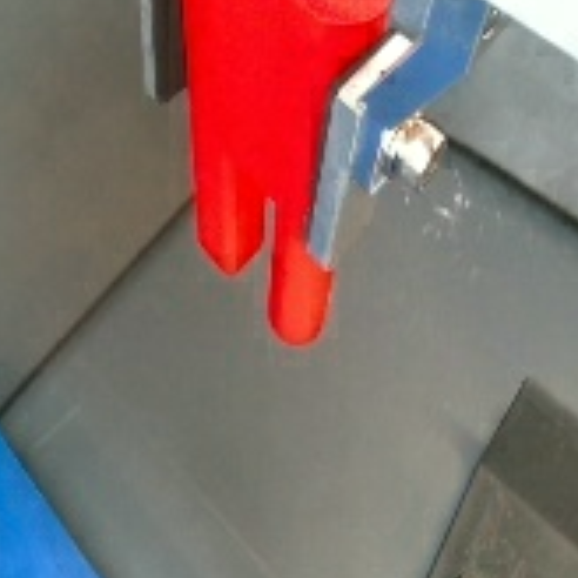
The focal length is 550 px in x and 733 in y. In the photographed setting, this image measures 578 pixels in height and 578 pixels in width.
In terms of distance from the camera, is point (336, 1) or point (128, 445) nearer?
point (336, 1)

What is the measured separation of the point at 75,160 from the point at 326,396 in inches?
6.85

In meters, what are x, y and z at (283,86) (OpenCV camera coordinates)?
(-0.001, -0.035, 0.125)

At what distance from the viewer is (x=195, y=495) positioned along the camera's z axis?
284 mm

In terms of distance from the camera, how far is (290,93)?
4.90 inches

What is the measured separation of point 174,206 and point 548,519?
0.24 m

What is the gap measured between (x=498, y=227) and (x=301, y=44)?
292mm

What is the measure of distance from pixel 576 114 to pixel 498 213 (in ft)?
0.21

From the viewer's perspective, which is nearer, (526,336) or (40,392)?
(40,392)

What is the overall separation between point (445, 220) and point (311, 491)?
6.52 inches

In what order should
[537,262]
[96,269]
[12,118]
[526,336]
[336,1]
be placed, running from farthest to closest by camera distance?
[537,262] > [526,336] > [96,269] > [12,118] > [336,1]

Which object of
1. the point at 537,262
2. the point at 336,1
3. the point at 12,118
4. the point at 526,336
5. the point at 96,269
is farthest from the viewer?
the point at 537,262

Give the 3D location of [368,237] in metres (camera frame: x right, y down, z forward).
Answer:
(0.050, -0.025, 0.363)

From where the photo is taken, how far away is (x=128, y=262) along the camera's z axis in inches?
12.90

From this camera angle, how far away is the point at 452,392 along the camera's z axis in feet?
1.06

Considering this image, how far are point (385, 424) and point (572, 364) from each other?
4.49 inches

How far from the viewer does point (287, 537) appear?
0.922ft

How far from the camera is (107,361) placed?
1.015ft

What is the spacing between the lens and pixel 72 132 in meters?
0.30

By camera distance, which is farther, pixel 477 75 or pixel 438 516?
pixel 477 75

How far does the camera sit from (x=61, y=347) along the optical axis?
310 mm

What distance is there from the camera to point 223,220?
176mm

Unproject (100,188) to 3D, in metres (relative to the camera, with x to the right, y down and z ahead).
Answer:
(-0.111, -0.044, 0.313)
